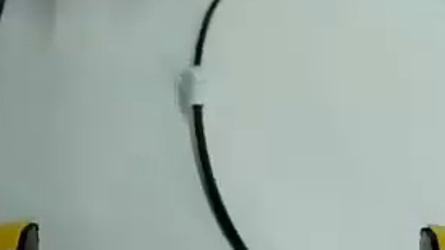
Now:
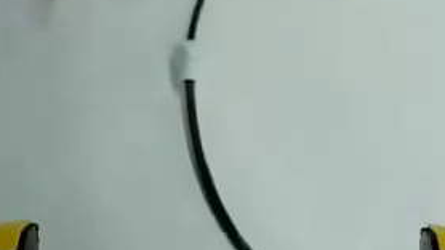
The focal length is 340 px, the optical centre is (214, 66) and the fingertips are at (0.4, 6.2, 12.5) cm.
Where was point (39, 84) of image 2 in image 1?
[46, 104]
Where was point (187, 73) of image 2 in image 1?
[194, 97]
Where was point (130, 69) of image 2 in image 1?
[137, 92]
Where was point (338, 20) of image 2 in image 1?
[338, 42]
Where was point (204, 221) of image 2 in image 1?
[209, 235]
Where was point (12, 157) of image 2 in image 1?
[19, 174]
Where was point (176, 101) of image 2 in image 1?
[184, 125]
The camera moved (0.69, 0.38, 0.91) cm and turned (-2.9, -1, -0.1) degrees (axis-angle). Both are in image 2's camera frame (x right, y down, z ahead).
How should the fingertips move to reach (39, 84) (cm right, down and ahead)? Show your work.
Match in image 1: (46, 104)
Lens distortion: too large to triangulate
Estimated depth ≈ 23.4 cm
Right of the camera ≈ -13.4 cm
Down from the camera ≈ 1.4 cm
From the fingertips = (right, down, depth) - fingertips = (-13.4, 1.4, 23.4) - (0.4, 6.2, 12.5) = (-13.8, -4.8, 10.9) cm
Would closing now pinch that exact spot? no
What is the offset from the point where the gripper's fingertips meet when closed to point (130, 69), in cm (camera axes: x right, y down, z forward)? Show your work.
Match in image 1: (137, 92)
Lens distortion: too large to triangulate
Estimated depth ≈ 24.9 cm
Right of the camera ≈ -6.3 cm
Down from the camera ≈ 0.3 cm
From the fingertips = (right, down, depth) - fingertips = (-6.3, 0.3, 24.9) - (0.4, 6.2, 12.5) = (-6.7, -5.9, 12.4) cm
Would closing now pinch that exact spot? no
